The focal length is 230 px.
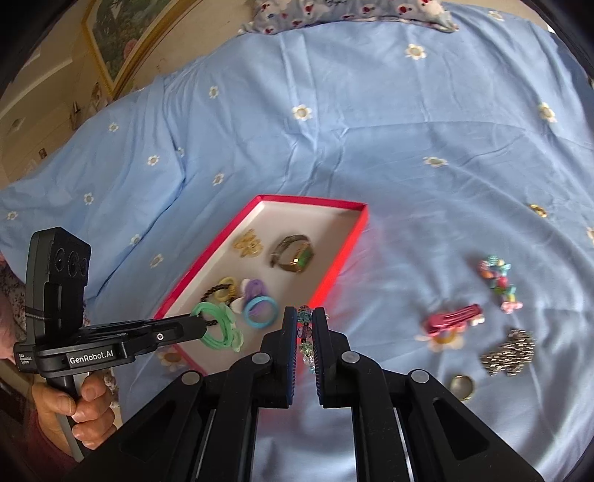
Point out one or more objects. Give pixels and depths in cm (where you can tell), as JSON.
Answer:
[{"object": "tray", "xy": [345, 251], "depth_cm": 26.4}, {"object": "clear beaded bracelet", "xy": [306, 333]}, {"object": "pink clip", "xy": [452, 320], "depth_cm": 16.8}, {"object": "gold ring", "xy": [462, 386]}, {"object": "coloured bead string", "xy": [499, 283]}, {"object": "silver chain", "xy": [511, 352]}]

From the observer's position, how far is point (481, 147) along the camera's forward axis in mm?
295

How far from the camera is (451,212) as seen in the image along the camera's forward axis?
25.1cm

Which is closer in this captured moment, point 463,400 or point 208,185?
point 463,400

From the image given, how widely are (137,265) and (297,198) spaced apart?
49.0 cm

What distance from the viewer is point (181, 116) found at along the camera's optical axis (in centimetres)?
65.4

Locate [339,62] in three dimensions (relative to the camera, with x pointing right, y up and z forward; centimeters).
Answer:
(8.9, 45.8, 39.7)

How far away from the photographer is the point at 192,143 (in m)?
0.691

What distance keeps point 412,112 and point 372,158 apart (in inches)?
6.04

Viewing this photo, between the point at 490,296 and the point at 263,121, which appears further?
the point at 263,121

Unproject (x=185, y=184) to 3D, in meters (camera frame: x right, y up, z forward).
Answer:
(-0.441, 0.265, 0.754)

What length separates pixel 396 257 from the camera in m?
0.252

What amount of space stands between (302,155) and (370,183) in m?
0.227

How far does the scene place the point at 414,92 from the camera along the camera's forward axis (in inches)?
14.10

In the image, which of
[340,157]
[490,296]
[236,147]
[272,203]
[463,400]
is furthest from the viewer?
[236,147]

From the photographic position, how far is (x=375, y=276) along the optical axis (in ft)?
0.805

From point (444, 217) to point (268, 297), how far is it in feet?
0.808

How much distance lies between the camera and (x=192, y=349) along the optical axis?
10.10 inches
